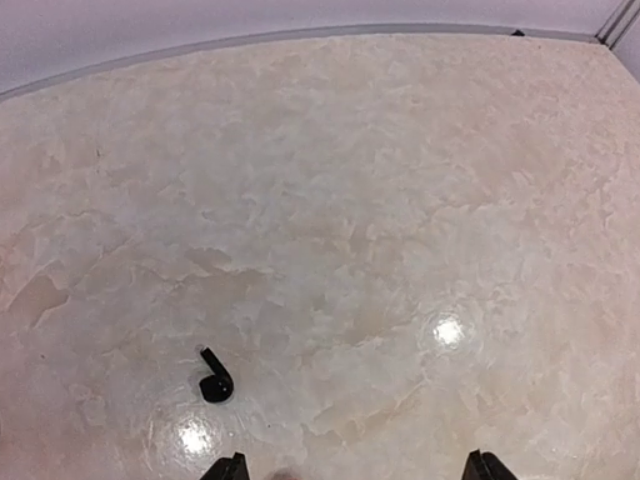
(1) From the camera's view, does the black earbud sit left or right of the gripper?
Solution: left
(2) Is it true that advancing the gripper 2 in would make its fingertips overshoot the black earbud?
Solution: no
